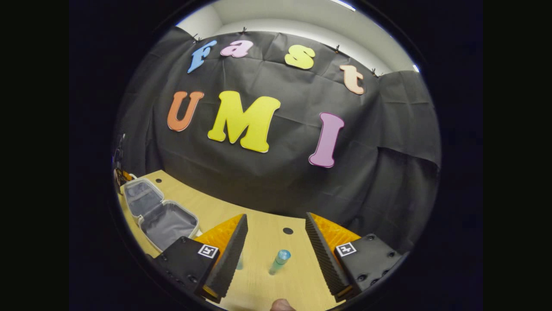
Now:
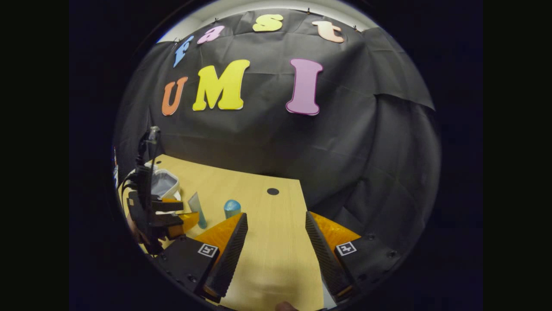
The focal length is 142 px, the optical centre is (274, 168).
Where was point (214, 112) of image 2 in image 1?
[235, 148]
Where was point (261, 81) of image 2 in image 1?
[288, 128]
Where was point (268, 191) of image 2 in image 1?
[284, 230]
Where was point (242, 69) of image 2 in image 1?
[271, 110]
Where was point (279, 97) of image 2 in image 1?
[304, 149]
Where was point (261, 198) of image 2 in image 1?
[278, 238]
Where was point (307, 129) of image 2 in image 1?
[320, 177]
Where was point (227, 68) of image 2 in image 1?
[254, 103]
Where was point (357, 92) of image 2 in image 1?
[365, 145]
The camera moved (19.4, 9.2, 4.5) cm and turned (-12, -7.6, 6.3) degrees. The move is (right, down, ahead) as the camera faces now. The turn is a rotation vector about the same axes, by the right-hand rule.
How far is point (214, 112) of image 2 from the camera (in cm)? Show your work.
In image 1: (235, 148)
Lens distortion: too large to triangulate
Estimated depth ≈ 67.7 cm
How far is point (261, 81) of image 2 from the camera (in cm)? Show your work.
In image 1: (288, 128)
Lens distortion: too large to triangulate
Estimated depth ≈ 59.8 cm
